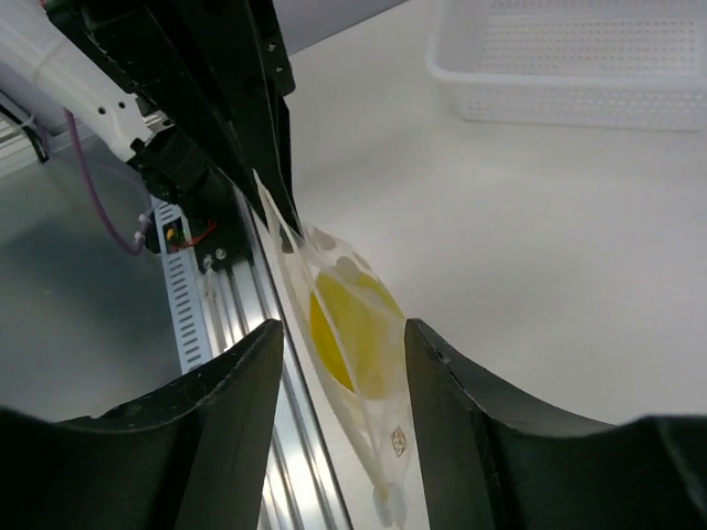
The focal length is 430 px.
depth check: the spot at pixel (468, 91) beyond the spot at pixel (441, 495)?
yes

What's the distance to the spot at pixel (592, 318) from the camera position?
Maybe 420 mm.

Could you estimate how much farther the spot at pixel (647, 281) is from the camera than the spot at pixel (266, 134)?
Around 243 mm deeper.

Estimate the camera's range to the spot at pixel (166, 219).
Looks like 602 mm.

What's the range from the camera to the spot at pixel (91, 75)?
Looks like 404 mm.

